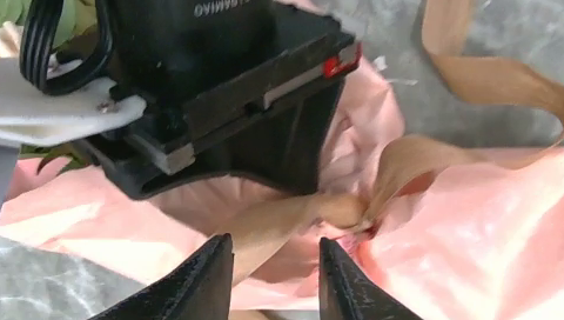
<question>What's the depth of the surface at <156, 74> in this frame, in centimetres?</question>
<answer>16.1</answer>
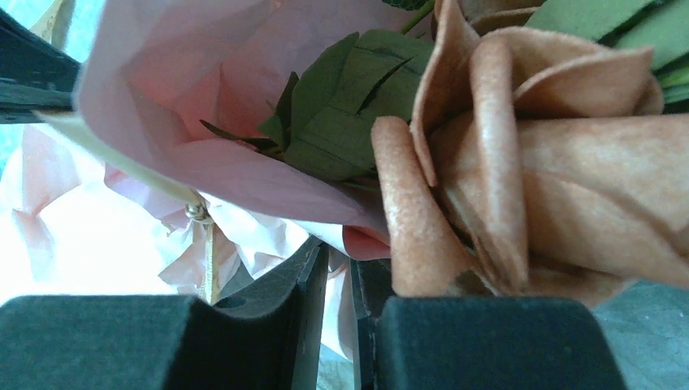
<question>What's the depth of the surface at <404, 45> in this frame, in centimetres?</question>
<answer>11.3</answer>
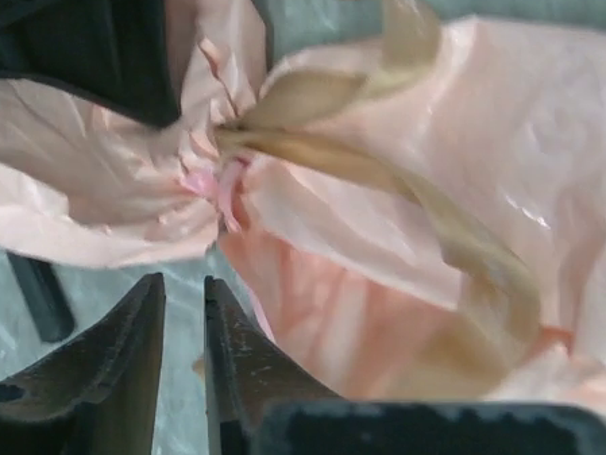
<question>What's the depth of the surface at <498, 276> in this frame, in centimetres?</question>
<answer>19.2</answer>
